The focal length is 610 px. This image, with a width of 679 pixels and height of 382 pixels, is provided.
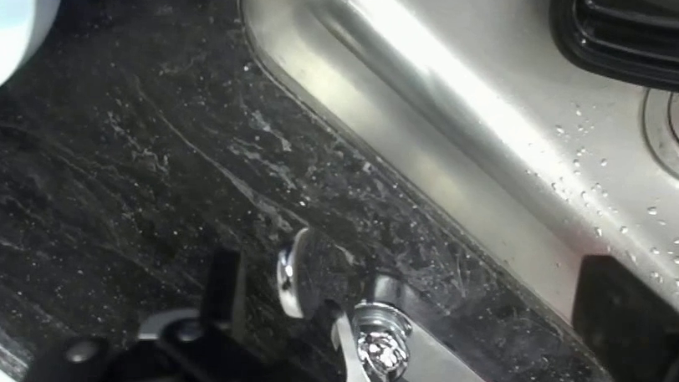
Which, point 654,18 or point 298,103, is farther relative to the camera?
point 654,18

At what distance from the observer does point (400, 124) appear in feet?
1.11

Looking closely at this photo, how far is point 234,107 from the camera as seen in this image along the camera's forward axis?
0.28 meters

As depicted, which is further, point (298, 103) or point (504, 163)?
point (504, 163)

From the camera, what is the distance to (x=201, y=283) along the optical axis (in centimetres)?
33.1

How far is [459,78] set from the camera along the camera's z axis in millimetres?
382

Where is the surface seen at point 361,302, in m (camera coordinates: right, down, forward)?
(0.011, 0.055, 0.301)

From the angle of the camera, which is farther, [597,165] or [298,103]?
[597,165]

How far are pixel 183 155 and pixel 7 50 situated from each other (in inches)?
3.55

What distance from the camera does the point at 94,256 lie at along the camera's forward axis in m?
0.30

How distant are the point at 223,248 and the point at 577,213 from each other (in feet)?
0.77

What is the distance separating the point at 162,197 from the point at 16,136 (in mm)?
82

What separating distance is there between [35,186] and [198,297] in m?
0.10

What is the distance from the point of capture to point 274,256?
12.33 inches

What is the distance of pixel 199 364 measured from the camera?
0.343ft

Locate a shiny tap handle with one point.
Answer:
(384, 353)

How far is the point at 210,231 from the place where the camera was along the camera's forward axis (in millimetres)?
314

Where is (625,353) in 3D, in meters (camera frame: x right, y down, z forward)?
(0.063, 0.036, 0.140)
